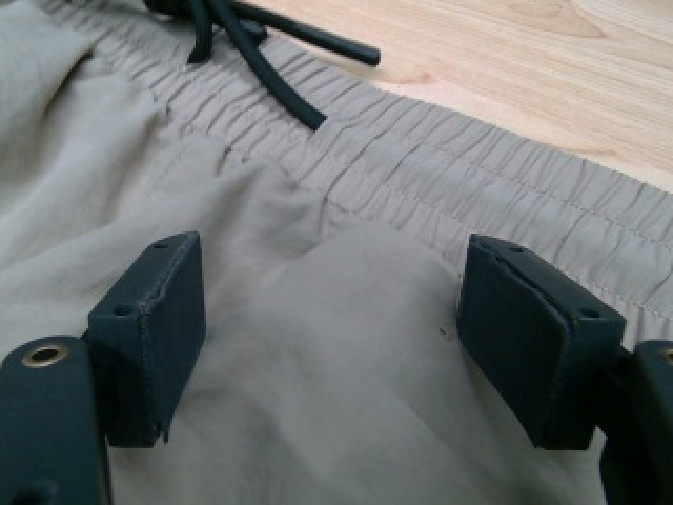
Q: Find the depth of the waistband at (524, 198). Answer in centimeters. Number only.
A: 12.8
Q: Tell me the distance from the viewpoint to the drawstring at (268, 76). Answer in centimeters. Number only.
A: 15.2
Q: Work out which of point (524, 283) and point (600, 274) is closer to the camera.
A: point (524, 283)
Q: Tell which is farther away: point (619, 455) or the shorts at (324, 316).
A: shorts at (324, 316)
Q: How much distance separates the camera from point (282, 400)? Answer in centimeters. Number only.
A: 9.2
Q: Estimate depth: point (512, 120). Answer in centimeters. Number only.
A: 16.3
